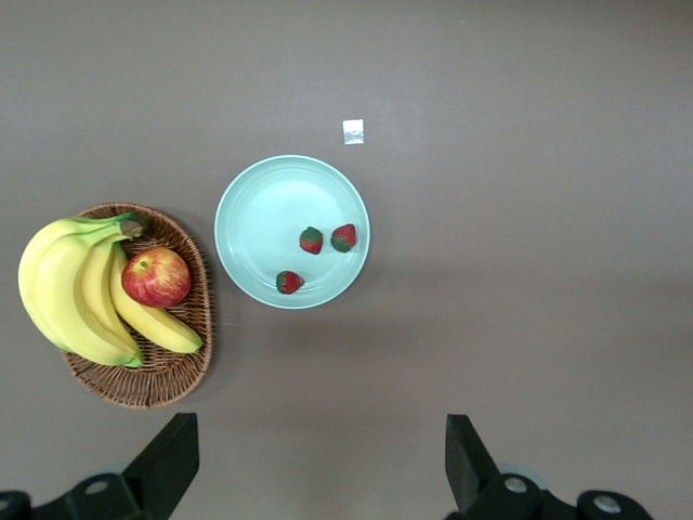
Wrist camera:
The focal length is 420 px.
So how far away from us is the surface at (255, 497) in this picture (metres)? Its depth is about 0.639 m.
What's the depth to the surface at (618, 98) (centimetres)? About 52.8 cm.
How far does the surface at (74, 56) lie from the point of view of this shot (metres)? Depth: 0.521 m.
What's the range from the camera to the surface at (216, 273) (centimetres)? The camera is 57.1 cm from the surface at (216, 273).
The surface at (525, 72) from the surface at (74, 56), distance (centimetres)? It's about 56.6 cm.
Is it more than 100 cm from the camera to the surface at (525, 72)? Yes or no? no
